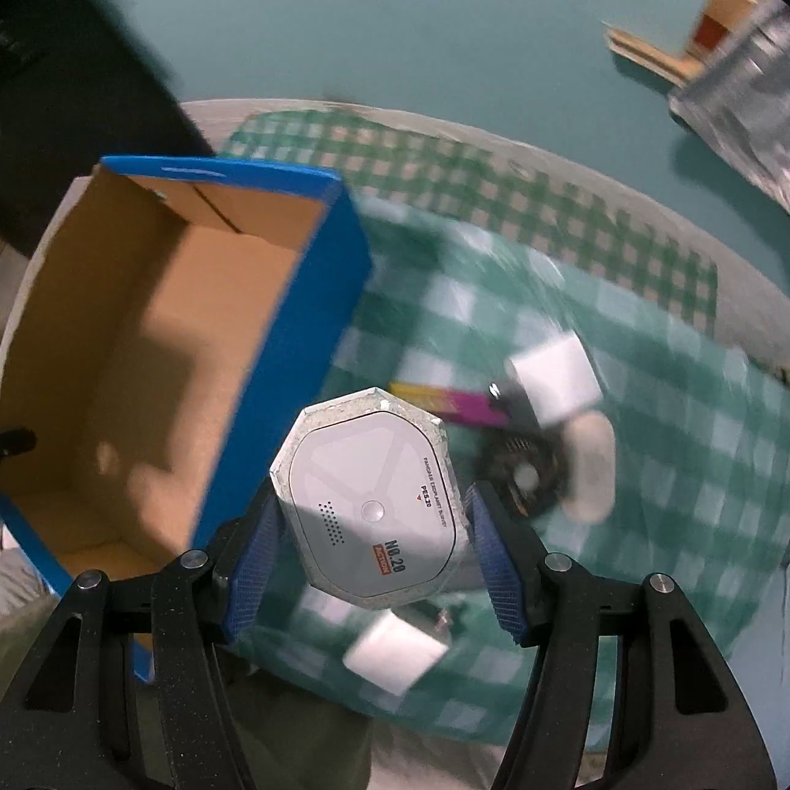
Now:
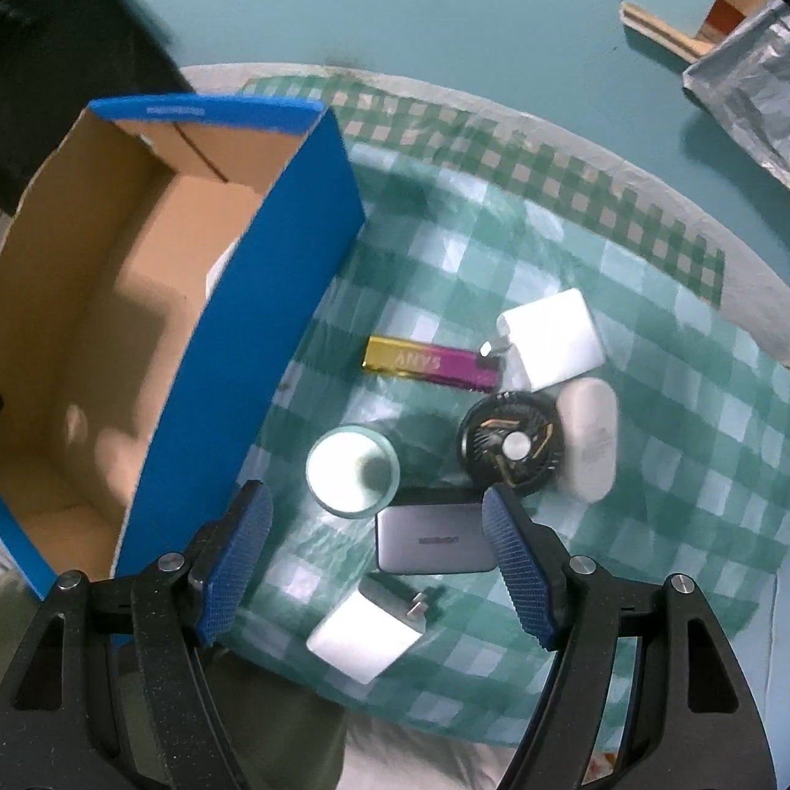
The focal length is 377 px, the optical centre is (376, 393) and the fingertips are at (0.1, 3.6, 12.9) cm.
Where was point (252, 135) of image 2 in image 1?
[269, 196]
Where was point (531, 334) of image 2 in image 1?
[536, 376]
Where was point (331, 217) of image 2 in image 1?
[343, 272]
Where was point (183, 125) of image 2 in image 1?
[199, 184]
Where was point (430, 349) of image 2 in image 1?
[447, 394]
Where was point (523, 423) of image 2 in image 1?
[532, 458]
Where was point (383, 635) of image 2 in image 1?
[412, 650]
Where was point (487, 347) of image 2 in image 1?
[495, 389]
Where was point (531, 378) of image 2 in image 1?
[537, 416]
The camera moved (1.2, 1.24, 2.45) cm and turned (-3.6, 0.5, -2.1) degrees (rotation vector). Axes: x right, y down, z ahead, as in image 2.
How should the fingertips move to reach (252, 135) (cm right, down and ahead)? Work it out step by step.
Match in image 1: (269, 196)
Lens distortion: too large to triangulate
Depth by eye ≈ 16.2 cm
Right of the camera ≈ -6.8 cm
Down from the camera ≈ -14.1 cm
Offset = (right, down, depth) - fingertips = (-6.8, -14.1, 16.2) - (0.1, 3.6, 12.9) = (-6.9, -17.7, 3.3) cm
Between the fingers? no
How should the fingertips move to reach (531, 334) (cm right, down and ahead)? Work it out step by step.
Match in image 1: (536, 376)
Lens distortion: too large to triangulate
Depth by eye ≈ 19.0 cm
Right of the camera ≈ 8.4 cm
Down from the camera ≈ -3.1 cm
Offset = (right, down, depth) - fingertips = (8.4, -3.1, 19.0) - (0.1, 3.6, 12.9) = (8.3, -6.7, 6.1) cm
Between the fingers? no
